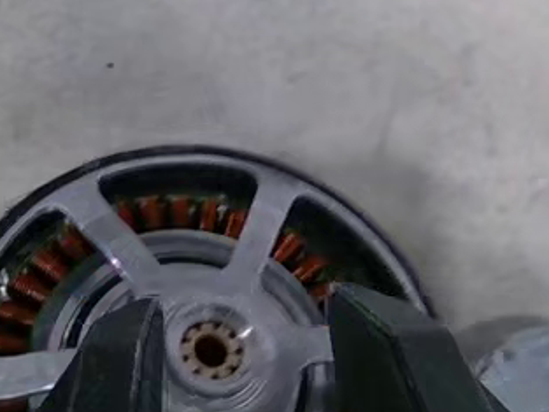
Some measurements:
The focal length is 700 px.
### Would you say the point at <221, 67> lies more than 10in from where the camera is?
no

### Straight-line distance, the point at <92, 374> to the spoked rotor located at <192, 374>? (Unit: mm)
Close to 41mm.

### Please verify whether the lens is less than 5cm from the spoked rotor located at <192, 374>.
no

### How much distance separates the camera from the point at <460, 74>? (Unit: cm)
Estimated at 21.6cm.

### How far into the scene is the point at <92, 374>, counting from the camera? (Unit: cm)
Close to 7.3cm.

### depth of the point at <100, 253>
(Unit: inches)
It's roughly 4.8in from the lens.

